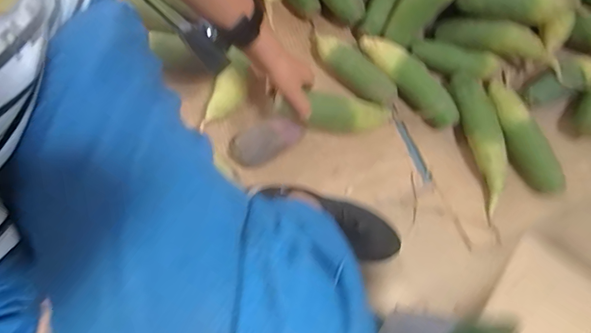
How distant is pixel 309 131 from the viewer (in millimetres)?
675

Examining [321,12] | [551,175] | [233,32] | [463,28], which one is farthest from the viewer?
[321,12]

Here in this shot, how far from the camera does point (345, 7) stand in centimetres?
72.1

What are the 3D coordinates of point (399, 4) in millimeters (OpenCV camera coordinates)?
(197, -306, 720)

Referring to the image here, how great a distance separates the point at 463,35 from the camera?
69.2cm

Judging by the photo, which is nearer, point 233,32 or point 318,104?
point 233,32

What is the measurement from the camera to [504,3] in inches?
26.03

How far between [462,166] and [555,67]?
0.24m

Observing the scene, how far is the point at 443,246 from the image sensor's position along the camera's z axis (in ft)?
2.02

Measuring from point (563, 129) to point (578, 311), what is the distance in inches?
22.03

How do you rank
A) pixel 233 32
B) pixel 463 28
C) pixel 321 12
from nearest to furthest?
pixel 233 32, pixel 463 28, pixel 321 12

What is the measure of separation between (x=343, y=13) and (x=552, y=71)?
1.284ft

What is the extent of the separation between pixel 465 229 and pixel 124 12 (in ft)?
1.84

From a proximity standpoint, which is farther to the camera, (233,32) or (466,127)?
(466,127)

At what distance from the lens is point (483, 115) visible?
637 millimetres

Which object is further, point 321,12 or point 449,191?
point 321,12

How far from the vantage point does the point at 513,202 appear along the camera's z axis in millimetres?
632

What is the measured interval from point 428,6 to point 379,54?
13.0 centimetres

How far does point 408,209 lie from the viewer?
0.64 metres

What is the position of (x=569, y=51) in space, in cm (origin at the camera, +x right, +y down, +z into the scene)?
(55.3, -23.2, 75.8)

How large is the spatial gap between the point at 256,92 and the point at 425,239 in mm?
398

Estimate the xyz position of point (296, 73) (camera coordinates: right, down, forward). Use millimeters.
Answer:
(2, -131, 546)

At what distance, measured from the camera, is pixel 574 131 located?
671mm
